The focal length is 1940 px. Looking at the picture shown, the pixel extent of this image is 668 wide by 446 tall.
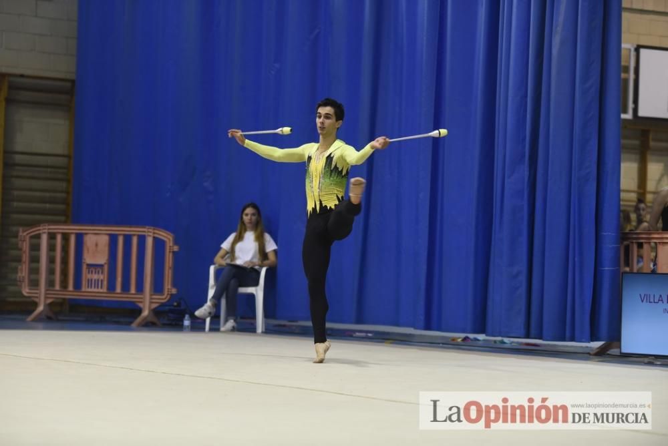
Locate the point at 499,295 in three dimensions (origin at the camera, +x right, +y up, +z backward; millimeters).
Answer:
(1088, -475, -12711)

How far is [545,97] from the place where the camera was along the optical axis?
12.6 meters

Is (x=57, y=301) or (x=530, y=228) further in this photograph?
(x=57, y=301)

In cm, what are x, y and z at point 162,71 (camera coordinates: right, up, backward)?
(-153, 136, -1734)

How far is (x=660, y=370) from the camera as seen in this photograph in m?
10.4

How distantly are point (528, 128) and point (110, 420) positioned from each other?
280 inches

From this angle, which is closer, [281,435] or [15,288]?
[281,435]

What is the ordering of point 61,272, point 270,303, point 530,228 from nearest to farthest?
point 530,228
point 270,303
point 61,272

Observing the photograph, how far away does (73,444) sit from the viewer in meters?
5.12

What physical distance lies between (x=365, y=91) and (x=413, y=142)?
736 millimetres

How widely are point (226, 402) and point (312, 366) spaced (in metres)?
2.88

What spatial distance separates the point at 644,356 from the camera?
11.7m

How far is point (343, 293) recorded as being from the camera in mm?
14586

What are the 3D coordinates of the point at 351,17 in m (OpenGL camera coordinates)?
(0.14, 1.58, -14.83)

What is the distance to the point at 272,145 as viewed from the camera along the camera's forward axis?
15.9 meters

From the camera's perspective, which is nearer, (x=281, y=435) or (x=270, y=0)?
(x=281, y=435)

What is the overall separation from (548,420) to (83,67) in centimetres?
1254

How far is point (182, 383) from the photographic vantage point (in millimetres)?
7945

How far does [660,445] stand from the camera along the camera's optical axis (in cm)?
539

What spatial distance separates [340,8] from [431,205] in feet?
6.79

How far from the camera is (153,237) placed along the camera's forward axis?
619 inches

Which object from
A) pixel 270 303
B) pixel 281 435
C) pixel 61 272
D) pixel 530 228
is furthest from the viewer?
pixel 61 272

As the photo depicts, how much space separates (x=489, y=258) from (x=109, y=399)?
655 cm
